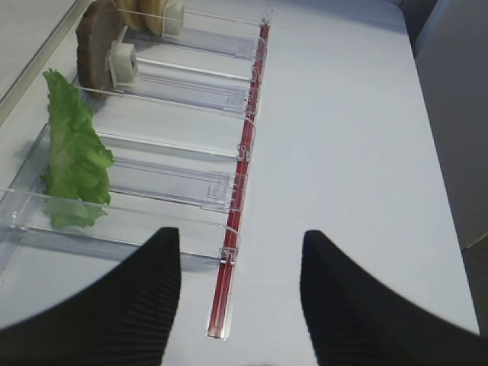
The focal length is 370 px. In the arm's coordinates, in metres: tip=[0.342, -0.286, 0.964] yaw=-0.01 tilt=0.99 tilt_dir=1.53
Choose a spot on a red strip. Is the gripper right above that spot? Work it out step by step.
Red strip: pixel (242, 152)
Where the gripper would land: (230, 345)
Offset right in the image ≈ 0.007 m
Offset up in the image ≈ 0.173 m
Image right, in the arm's axes = (cos(yaw), sin(yaw)) = (cos(-0.01), sin(-0.01)) = (1.000, -0.010)
Image up, in the arm's axes = (-sin(yaw), cos(yaw)) = (0.010, 1.000)
Move = offset right × image right + offset up × image up = 0.007 × (1.000, -0.010) + 0.173 × (0.010, 1.000) = (0.009, 0.173) m
Target = tip + move = (0.342, -0.286) + (0.009, 0.173) = (0.351, -0.113) m
Distance to move = √(0.009² + 0.173²) = 0.173 m
Lined up (within 0.02 m)? 0.173 ≥ 0.02, so no
